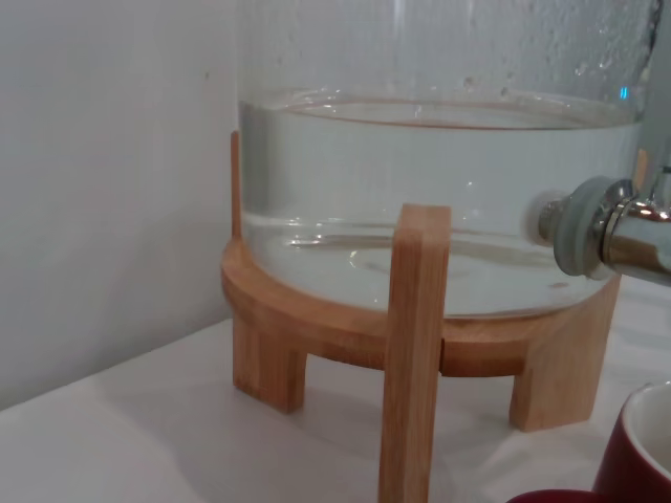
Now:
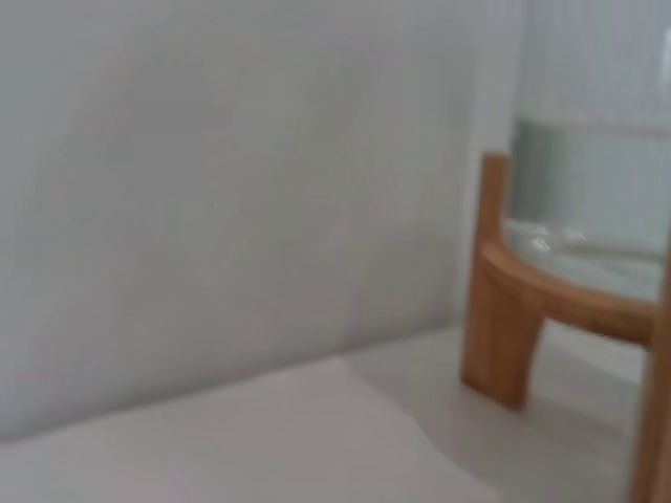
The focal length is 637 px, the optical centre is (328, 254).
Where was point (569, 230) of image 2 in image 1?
[306, 229]
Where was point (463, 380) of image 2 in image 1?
[236, 385]
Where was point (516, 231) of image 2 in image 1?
[253, 230]
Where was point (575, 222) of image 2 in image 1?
[310, 221]
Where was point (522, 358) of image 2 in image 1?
[292, 358]
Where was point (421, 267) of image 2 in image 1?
[189, 256]
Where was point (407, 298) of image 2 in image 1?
[175, 292]
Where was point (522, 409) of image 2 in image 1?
[298, 410]
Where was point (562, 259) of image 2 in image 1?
[301, 264]
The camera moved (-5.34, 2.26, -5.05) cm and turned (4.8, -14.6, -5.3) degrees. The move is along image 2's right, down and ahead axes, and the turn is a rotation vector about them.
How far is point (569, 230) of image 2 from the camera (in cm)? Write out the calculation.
Same point in image 1: (306, 229)
Lens distortion: small
With the camera's turn undone = (306, 229) rotated by (-4.8, 14.6, 5.3) degrees = (470, 288)
Shift in x = 470 - 569 = -99 px
Pixels from centre = 470 - 328 = 142 px
Depth = (focal length * move right - pixels from centre * move ahead) / shift = (637 * (-5.34) - 142 * (-5.05)) / (-99) = (-3401.58 - (-717.1)) / (-99) = -2684.48 / (-99) = 27.1 cm
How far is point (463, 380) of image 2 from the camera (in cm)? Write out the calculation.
Same point in image 1: (236, 385)
Lens distortion: small
With the camera's turn undone = (236, 385) rotated by (-4.8, 14.6, 5.3) degrees = (384, 439)
Shift in x = 384 - 463 = -79 px
Pixels from centre = 384 - 328 = 56 px
Depth = (focal length * move right - pixels from centre * move ahead) / shift = (637 * (-5.34) - 56 * (-5.05)) / (-79) = (-3401.58 - (-282.8)) / (-79) = -3118.78 / (-79) = 39.5 cm
